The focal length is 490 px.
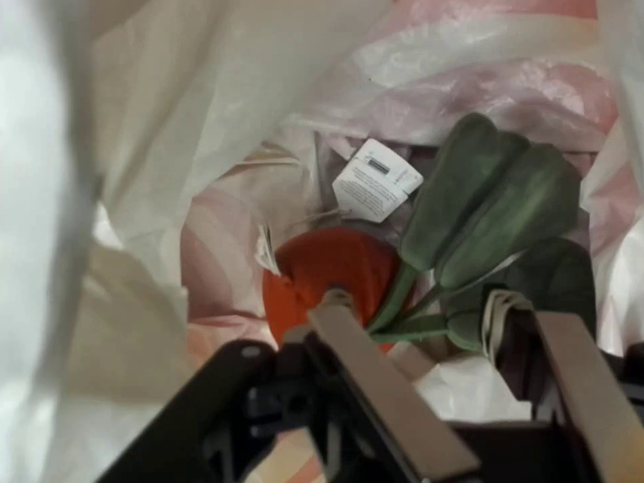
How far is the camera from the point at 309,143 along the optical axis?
254 mm

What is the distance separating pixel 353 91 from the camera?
221mm

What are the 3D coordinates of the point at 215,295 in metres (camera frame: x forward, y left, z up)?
(0.333, 0.072, -0.037)

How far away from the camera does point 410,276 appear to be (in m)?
0.224

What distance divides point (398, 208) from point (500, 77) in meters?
0.077

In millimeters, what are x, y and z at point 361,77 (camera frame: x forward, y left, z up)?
(215, -17, 72)

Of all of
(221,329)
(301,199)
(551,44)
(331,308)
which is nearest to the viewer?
(331,308)

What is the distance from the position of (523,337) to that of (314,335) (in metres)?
0.059

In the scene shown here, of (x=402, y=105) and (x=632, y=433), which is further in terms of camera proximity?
(x=402, y=105)

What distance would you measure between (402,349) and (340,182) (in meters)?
0.100

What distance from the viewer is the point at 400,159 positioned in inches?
9.20

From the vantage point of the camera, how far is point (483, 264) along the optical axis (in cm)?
20.3

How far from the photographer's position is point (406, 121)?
0.227 m

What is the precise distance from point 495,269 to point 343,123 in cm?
9.7

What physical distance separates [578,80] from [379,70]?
82 millimetres

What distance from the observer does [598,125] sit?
0.679 feet

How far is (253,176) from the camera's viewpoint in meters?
0.278

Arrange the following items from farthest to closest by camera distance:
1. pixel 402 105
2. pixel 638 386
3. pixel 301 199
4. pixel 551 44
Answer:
pixel 301 199, pixel 402 105, pixel 551 44, pixel 638 386

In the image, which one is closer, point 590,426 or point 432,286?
point 590,426

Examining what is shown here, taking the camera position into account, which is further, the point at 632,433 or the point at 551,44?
the point at 551,44

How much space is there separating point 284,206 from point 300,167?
27mm

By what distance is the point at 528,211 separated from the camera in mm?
193

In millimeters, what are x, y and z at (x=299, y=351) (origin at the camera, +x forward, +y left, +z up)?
(126, 6, -28)
